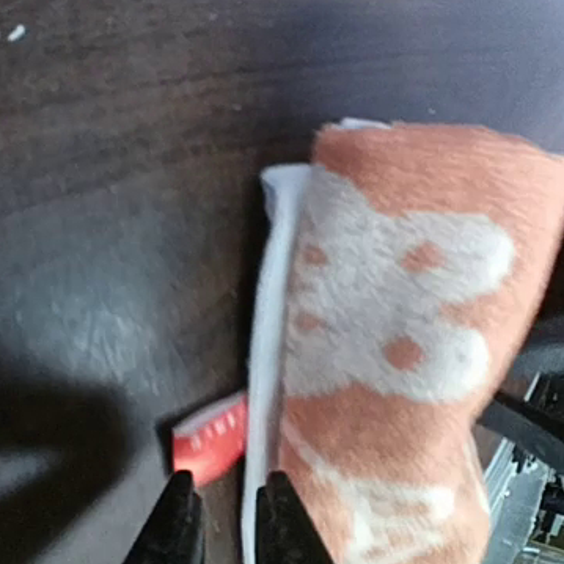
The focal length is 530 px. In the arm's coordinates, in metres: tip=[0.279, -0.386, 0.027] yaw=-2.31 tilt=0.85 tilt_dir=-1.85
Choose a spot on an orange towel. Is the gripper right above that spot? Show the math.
Orange towel: pixel (434, 223)
Going straight down, the gripper lands at: (176, 464)
Offset right in the image ≈ 0.031 m
Offset up in the image ≈ 0.052 m
Image right, in the arm's axes = (cos(yaw), sin(yaw)) = (cos(-2.31), sin(-2.31)) = (-0.674, -0.739)
Image up, in the arm's axes = (-sin(yaw), cos(yaw)) = (0.739, -0.674)
Move = offset right × image right + offset up × image up = 0.031 × (-0.674, -0.739) + 0.052 × (0.739, -0.674) = (0.018, -0.058) m
Goal = tip + move = (0.279, -0.386) + (0.018, -0.058) = (0.297, -0.444) m
Distance to move = √(0.018² + (-0.058)²) = 0.061 m
Lined up (within 0.02 m)? 0.061 ≥ 0.02, so no
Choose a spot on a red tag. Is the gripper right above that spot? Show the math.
Red tag: pixel (209, 439)
Going straight down, the gripper lands at: (176, 464)
Offset right in the image ≈ 0.009 m
Offset up in the image ≈ 0.004 m
Image right, in the arm's axes = (cos(yaw), sin(yaw)) = (cos(-2.31), sin(-2.31)) = (-0.674, -0.739)
Image up, in the arm's axes = (-sin(yaw), cos(yaw)) = (0.739, -0.674)
Move = offset right × image right + offset up × image up = 0.009 × (-0.674, -0.739) + 0.004 × (0.739, -0.674) = (-0.003, -0.009) m
Goal = tip + move = (0.279, -0.386) + (-0.003, -0.009) = (0.276, -0.395) m
Distance to move = √((-0.003)² + (-0.009)²) = 0.009 m
Lined up (within 0.02 m)? 0.009 < 0.02, so yes
